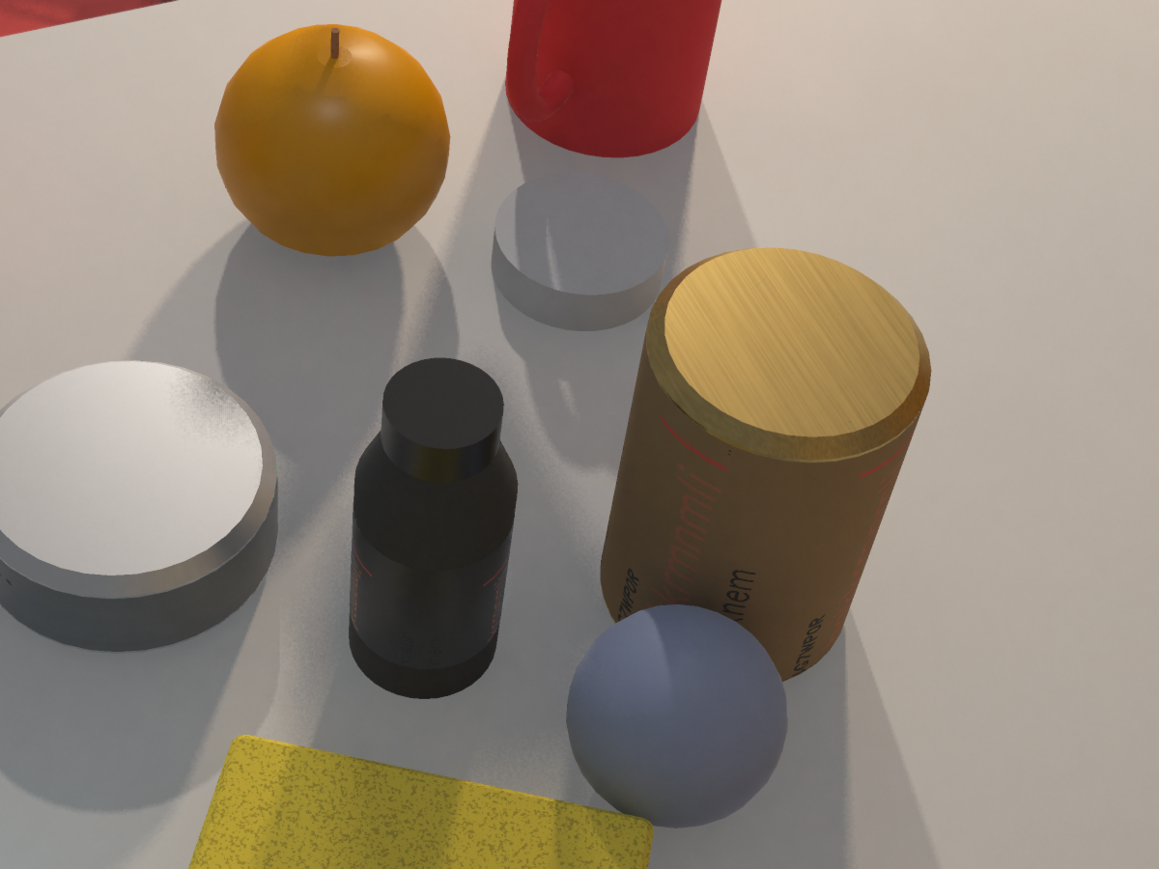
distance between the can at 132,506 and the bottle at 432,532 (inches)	3.8
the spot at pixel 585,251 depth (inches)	25.7
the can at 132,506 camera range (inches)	21.4
